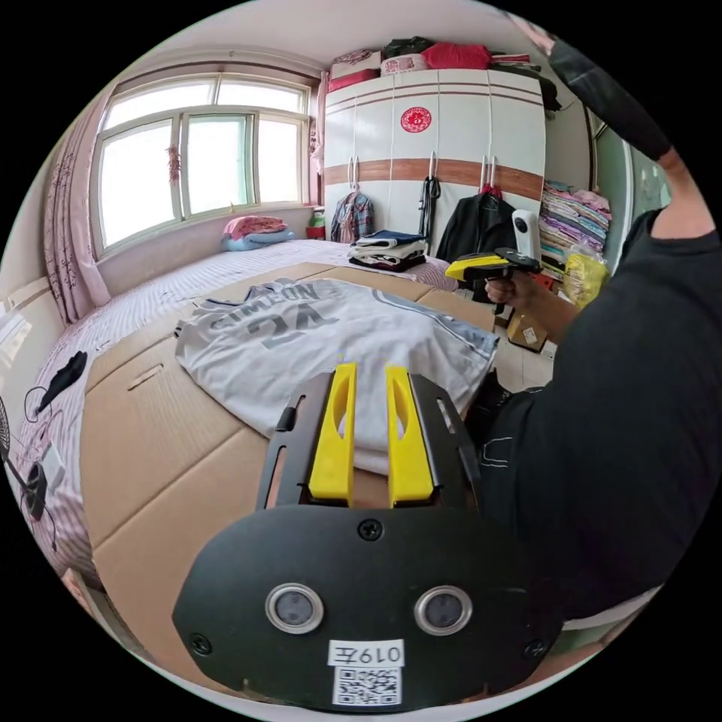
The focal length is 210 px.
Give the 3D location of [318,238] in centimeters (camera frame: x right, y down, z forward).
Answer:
(-56.5, -162.1, 236.6)

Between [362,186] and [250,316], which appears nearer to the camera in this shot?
[250,316]

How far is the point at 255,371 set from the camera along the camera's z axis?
0.317 meters

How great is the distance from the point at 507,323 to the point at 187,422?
2164 millimetres

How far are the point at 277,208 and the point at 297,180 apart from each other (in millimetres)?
759

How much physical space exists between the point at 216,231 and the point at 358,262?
169.3 centimetres

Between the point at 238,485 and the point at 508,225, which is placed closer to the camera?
the point at 238,485

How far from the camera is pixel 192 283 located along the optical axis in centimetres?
87.9

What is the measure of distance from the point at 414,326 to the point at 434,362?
4.31 inches

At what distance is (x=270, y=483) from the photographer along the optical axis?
6.4cm

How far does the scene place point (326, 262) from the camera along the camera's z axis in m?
1.044

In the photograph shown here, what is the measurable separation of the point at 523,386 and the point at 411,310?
1.176 m

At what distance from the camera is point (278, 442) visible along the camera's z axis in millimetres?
77

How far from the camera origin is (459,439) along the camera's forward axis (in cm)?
7.7

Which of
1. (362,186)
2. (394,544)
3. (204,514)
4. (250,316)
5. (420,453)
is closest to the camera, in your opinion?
(394,544)

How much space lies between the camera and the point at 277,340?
0.385m

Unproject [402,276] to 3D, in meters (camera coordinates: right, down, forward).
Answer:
(0.163, -0.369, 0.817)

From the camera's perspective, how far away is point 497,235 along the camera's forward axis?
1.221 m

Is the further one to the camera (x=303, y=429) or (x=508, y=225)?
(x=508, y=225)

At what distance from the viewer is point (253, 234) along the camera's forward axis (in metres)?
1.463

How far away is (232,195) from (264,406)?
2703 mm

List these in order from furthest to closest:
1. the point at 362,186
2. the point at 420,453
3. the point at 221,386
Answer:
the point at 362,186
the point at 221,386
the point at 420,453

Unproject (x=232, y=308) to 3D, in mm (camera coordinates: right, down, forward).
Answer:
(-350, -153, 489)
